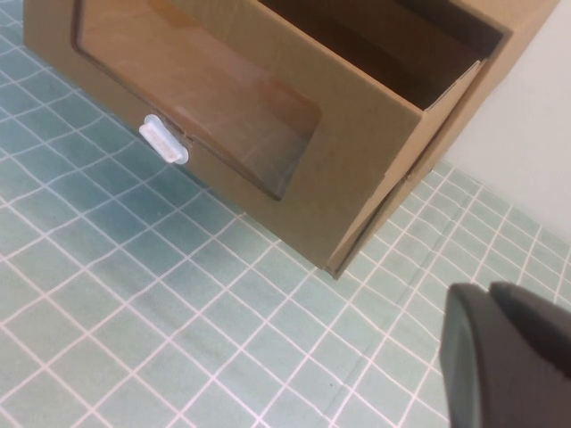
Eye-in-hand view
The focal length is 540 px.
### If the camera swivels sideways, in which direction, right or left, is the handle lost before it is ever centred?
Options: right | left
right

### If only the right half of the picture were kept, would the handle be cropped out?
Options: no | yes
yes

